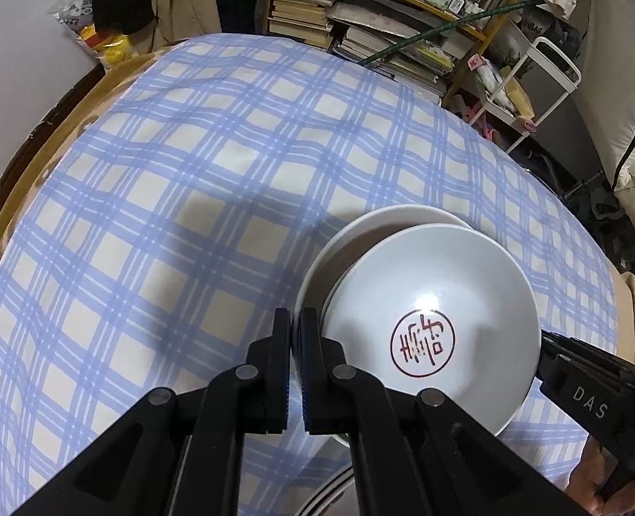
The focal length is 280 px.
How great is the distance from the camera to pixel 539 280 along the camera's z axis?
10.08 inches

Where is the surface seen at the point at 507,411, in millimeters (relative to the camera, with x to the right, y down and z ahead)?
(100, 81, 107)

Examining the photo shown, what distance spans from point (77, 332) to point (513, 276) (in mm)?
288

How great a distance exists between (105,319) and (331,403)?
17.0cm

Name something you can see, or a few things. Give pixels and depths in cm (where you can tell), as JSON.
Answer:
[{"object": "blue checked tablecloth", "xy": [194, 202], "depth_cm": 18.9}, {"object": "inner bowl", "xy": [431, 326], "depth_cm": 15.0}, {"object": "white cart", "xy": [554, 67]}, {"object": "plain white outer bowl", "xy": [349, 239], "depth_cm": 13.3}]

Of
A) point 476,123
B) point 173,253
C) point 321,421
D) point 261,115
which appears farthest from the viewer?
point 476,123

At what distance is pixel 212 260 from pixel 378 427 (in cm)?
15.5

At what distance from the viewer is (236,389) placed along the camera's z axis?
6.9 centimetres

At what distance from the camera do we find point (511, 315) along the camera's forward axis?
13.6 centimetres

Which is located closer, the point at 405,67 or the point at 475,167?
the point at 475,167

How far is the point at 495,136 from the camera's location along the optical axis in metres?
0.999

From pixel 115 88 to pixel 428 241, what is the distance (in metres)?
0.380

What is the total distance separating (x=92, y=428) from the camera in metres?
0.124

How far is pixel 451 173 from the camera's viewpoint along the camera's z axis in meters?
0.265

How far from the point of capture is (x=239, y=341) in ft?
0.558

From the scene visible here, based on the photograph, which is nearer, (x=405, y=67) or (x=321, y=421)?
(x=321, y=421)

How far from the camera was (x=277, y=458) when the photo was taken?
0.505 ft

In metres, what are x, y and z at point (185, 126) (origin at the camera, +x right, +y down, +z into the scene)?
(-0.115, -0.115, 0.210)
